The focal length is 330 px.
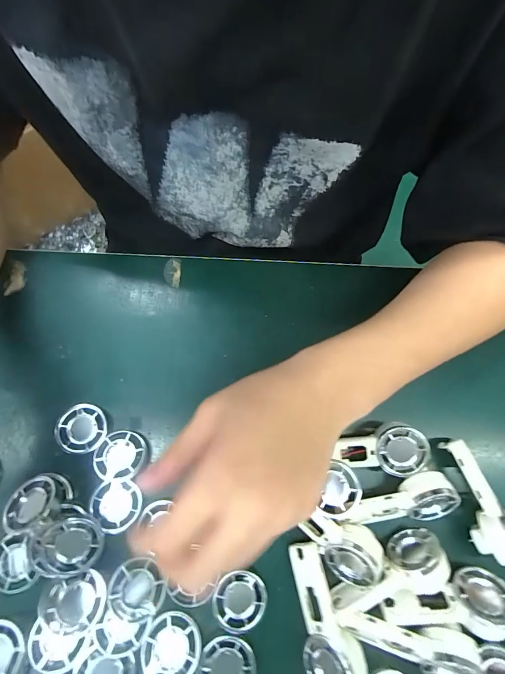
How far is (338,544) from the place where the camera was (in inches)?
9.45

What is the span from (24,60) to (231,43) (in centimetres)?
13.1

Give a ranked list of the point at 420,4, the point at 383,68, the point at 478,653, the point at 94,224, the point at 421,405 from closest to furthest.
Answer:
1. the point at 420,4
2. the point at 383,68
3. the point at 478,653
4. the point at 421,405
5. the point at 94,224

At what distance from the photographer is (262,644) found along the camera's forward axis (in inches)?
9.86

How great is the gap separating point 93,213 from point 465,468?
1.30 metres

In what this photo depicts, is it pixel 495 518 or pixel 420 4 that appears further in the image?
pixel 495 518

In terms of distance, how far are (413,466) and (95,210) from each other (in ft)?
4.24

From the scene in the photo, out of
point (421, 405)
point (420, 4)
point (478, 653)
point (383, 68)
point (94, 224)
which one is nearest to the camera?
point (420, 4)

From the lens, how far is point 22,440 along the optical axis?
27.4cm

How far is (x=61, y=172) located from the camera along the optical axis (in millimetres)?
1123

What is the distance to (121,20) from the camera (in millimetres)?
185

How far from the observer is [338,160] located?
25.4 cm

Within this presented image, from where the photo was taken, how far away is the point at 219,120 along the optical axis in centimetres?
24.3

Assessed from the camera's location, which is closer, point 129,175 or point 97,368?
point 129,175

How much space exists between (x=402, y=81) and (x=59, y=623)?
1.342 ft

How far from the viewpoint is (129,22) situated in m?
0.18

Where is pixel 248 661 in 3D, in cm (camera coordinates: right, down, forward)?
(-0.3, 22.8, 23.1)

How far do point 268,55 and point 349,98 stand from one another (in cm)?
5.7

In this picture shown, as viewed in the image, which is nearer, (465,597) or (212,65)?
(212,65)

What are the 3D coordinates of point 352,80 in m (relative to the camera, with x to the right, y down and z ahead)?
(0.059, -0.152, 0.195)

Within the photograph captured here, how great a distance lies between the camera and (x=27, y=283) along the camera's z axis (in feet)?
1.02

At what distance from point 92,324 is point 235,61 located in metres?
0.23

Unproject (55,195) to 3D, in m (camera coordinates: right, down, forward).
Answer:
(-0.665, -0.477, 1.111)
